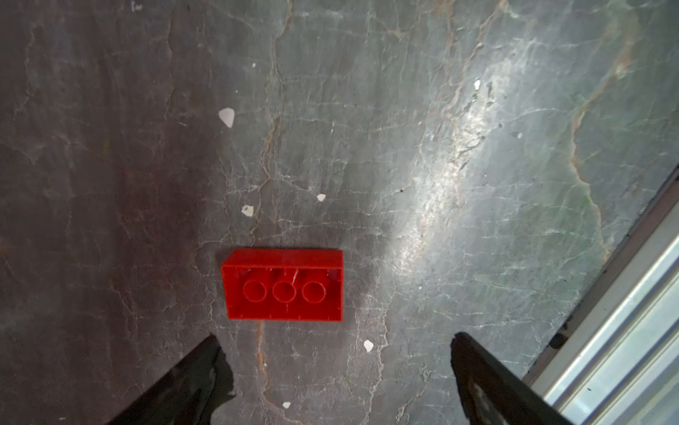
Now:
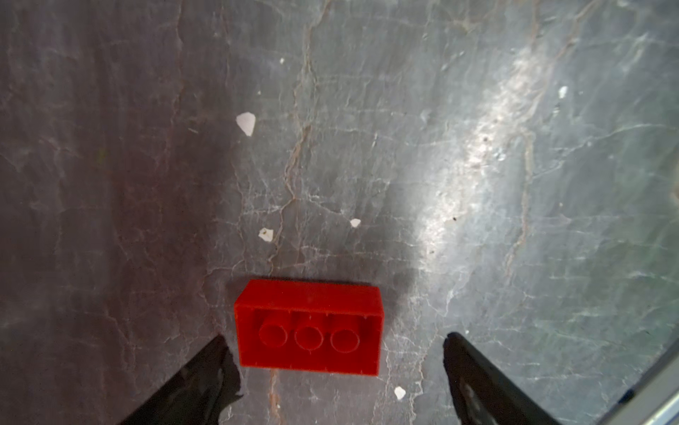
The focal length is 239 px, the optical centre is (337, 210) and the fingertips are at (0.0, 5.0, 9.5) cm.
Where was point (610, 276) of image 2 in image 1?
[531, 234]
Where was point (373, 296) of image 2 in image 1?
[337, 256]
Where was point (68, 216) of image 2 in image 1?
[77, 201]
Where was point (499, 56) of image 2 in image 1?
[425, 58]
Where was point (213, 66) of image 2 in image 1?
[198, 70]
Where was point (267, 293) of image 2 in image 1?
[248, 257]
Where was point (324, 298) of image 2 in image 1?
[296, 258]
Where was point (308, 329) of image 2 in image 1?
[283, 284]
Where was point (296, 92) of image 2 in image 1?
[267, 90]
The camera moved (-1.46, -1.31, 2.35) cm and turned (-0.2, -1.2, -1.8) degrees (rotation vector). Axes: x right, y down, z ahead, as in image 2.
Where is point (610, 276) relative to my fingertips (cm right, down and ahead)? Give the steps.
In image 1: (531, 234)
Lens distortion: small
With the camera's turn undone = (531, 234) rotated by (0.2, 1.2, 1.8) degrees = (539, 240)
Parallax in x = 539 − 610 = -71 px
Pixels from centre = 539 − 337 = 202 px
Depth = (focal length × move right − pixels from centre × move ahead) / parallax = (239 × (-1.46) − 202 × 2.35) / (-71) = (-348.94 − 474.7) / (-71) = -823.64 / (-71) = 11.6 cm
Right of the camera ≈ 13.3 cm
Down from the camera ≈ 3.0 cm
From the fingertips = (right, down, depth) − fingertips = (13.3, 3.0, 11.6) − (0.0, 5.0, 9.5) = (13.3, -2.0, 2.1) cm
Is that point where the fingertips would close? no
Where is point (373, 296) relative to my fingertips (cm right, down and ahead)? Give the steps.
In image 1: (337, 256)
Lens distortion: small
With the camera's turn undone = (337, 256) rotated by (0.2, 1.2, 1.8) degrees = (341, 255)
Parallax in y = 255 − 296 = -41 px
Pixels from centre = 255 − 210 = 45 px
Depth = (focal length × move down − pixels from centre × move ahead) / parallax = (239 × (-1.31) − 45 × 2.35) / (-41) = (-313.09 − 105.75) / (-41) = -418.84 / (-41) = 10.2 cm
Right of the camera ≈ 1.6 cm
Down from the camera ≈ 3.4 cm
From the fingertips = (right, down, depth) − fingertips = (1.6, 3.4, 10.2) − (0.0, 5.0, 9.5) = (1.6, -1.6, 0.7) cm
Is that point where the fingertips would close? maybe
